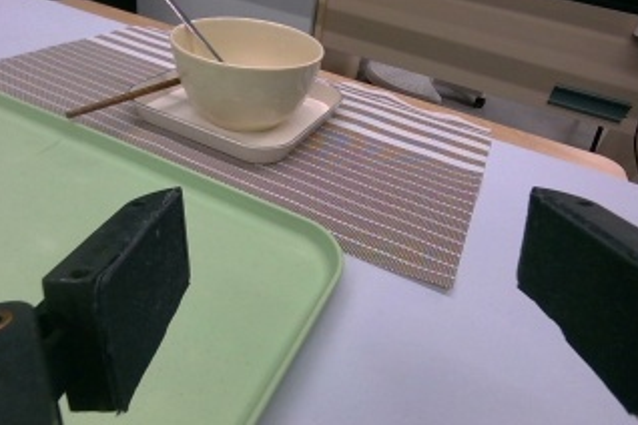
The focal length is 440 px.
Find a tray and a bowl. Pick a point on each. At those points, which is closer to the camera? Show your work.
Tray: at (11, 179), depth ~ 26.6 cm
Bowl: at (247, 89), depth ~ 31.2 cm
Compare the depths: 26.6 < 31.2
Closer to the camera: tray
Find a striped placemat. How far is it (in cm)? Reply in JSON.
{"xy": [380, 177], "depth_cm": 33.7}
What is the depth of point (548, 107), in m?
1.323
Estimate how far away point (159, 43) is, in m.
0.511
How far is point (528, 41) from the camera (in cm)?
125.6
